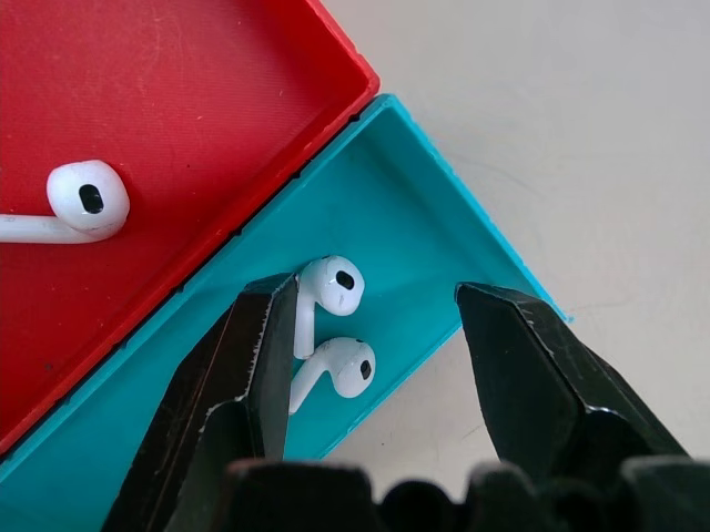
Does the point at (x=498, y=433) sit beyond the 15 centimeters mark from the camera? Return a boolean.
False

Tell me the distance from the viewpoint to the point at (x=135, y=19).
9.7 centimeters.

How far into the scene is the point at (x=700, y=318), counting from the camera?
16.2 centimeters.

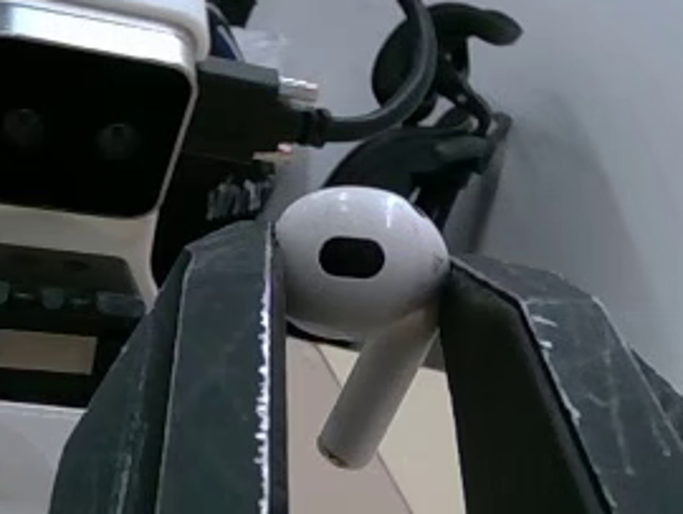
Does the point at (x=206, y=305) sit beyond the 10 centimeters mark from the camera? Return a boolean.
False

Tell me the distance from the viewpoint to the earbud located at (x=357, y=282).
10.0 centimeters.

How far into the scene is the point at (x=193, y=79), counting from the camera?
17.7 centimeters.

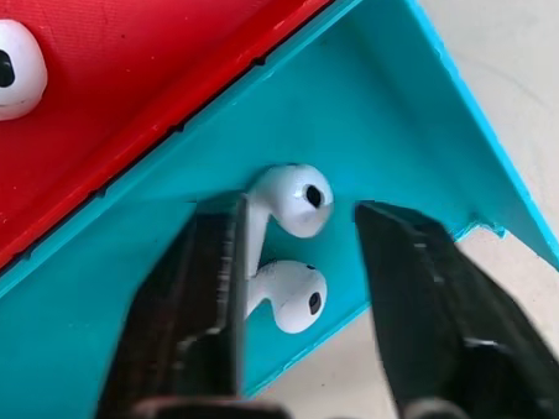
Does the point at (x=288, y=50) sit beyond the 3 centimeters mark from the camera? Return a boolean.
True

Tell me the distance from the viewpoint to the point at (x=334, y=142).
11.2 centimeters.

How far into the scene is the blue tray located at (x=400, y=47), counting from the camera?
8.8 centimeters.

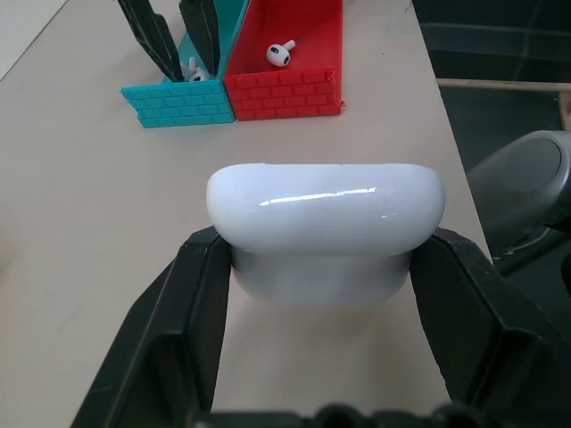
Does the white case located at (x=325, y=223) sit beyond the 12 centimeters mark from the camera? Return a boolean.
False

Tell me the distance from the viewpoint to the point at (x=238, y=195).
7.4 centimeters.

How far into the scene is the point at (x=528, y=202), counting from the camera?
32.5 centimeters.

